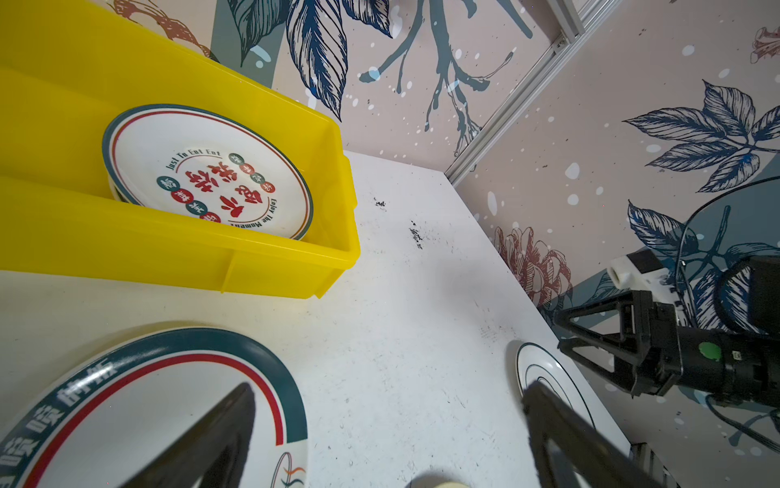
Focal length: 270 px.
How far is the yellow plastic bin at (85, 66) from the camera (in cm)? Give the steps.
Actual span ~ 24.7 cm
Opposite edges: (164, 284), (187, 49)
Span in the image = sqrt((187 - 164)**2 + (284 - 49)**2) = 236 px
Depth = focal length * actual span / span in the image = 270 * 24.7 / 236 = 28.3 cm
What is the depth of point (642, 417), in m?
0.568
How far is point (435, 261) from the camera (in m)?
0.522
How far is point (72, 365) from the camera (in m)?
0.191
